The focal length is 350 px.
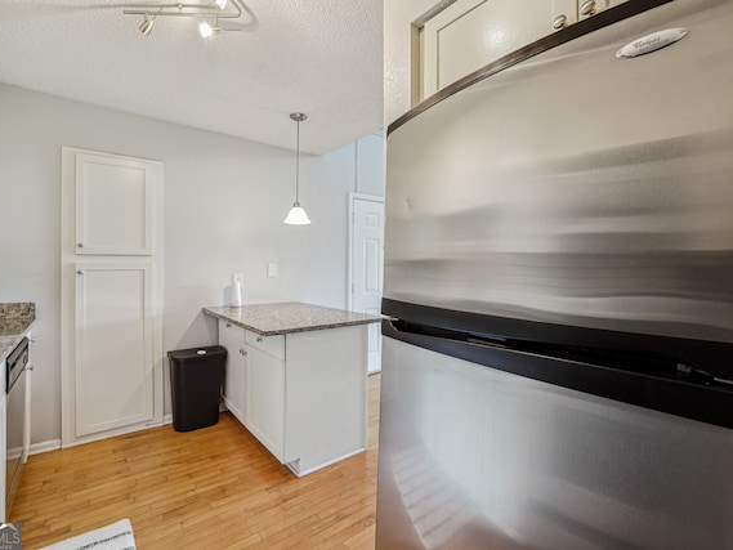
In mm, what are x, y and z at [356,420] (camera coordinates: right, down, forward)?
(-72, 948, 2288)

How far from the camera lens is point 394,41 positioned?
99 cm

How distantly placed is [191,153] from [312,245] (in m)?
1.31

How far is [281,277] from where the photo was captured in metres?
3.25

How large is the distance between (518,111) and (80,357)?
289 centimetres

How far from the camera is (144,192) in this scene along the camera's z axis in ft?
8.23

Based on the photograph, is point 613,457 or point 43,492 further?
point 43,492

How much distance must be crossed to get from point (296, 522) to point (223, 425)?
1206mm

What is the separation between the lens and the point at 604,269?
0.45 meters

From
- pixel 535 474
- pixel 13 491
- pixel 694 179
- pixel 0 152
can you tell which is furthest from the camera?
pixel 0 152

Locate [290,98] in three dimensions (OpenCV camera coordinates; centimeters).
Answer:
(-51, -117, 231)

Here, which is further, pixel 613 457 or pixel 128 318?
pixel 128 318

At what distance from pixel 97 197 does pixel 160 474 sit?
184 cm

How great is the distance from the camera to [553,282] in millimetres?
499

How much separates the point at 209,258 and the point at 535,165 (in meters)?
2.76

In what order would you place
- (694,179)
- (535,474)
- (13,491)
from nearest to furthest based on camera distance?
1. (694,179)
2. (535,474)
3. (13,491)

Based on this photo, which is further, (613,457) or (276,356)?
(276,356)

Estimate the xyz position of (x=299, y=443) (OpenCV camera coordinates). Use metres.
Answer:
(-0.39, 0.98, 2.03)

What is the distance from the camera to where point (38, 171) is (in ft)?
7.09

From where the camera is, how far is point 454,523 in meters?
0.62

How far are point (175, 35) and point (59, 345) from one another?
2042 millimetres

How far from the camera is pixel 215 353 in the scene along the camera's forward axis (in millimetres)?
2583

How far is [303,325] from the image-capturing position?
2.04 metres
